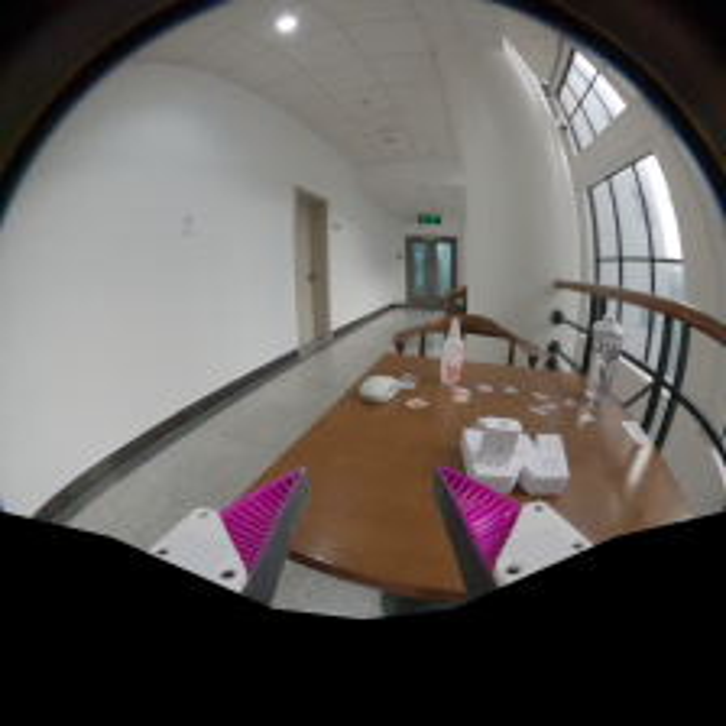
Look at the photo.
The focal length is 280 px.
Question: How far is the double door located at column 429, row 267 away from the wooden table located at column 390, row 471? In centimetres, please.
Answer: approx 724.6cm

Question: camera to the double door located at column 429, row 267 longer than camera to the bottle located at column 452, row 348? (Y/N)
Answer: Y

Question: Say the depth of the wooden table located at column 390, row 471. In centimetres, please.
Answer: Depth: 36.0cm.

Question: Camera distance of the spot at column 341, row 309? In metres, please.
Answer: Somewhere near 4.444m.

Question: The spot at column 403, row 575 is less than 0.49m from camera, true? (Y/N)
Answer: Y

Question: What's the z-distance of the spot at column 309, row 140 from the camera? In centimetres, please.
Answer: It's 295.4cm away.

